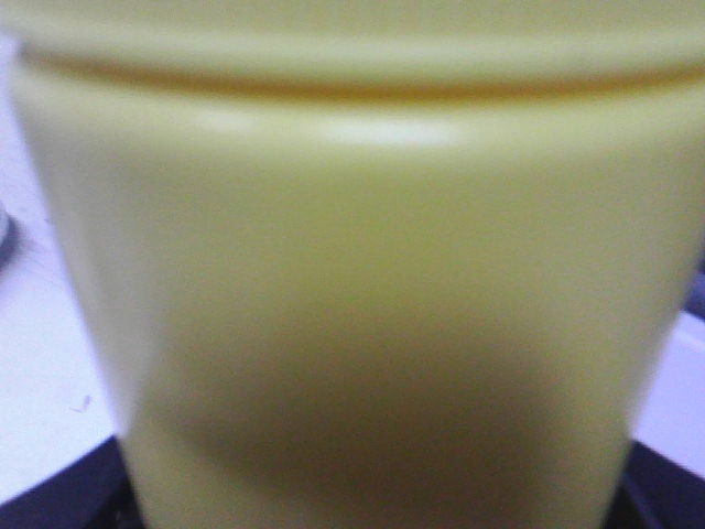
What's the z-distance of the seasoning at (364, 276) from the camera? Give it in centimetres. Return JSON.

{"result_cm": 8.5}

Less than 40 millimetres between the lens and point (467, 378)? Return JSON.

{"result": false}

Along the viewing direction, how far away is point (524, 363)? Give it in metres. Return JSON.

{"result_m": 0.134}

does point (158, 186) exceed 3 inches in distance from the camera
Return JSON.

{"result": true}

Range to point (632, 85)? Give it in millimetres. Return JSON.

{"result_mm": 252}

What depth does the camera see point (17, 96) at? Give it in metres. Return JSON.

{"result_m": 0.207}

